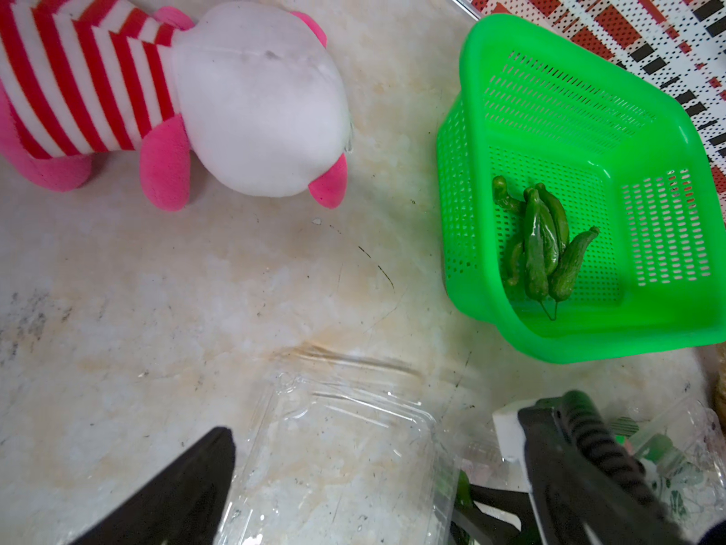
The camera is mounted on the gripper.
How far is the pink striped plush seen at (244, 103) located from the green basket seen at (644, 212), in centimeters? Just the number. 50.4
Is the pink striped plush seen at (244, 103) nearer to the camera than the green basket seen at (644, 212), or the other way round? pink striped plush
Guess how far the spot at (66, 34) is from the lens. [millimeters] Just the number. 147
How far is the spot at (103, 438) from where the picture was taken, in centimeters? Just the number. 19.1
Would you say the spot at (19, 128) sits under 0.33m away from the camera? Yep.
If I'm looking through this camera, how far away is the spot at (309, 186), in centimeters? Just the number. 21.2
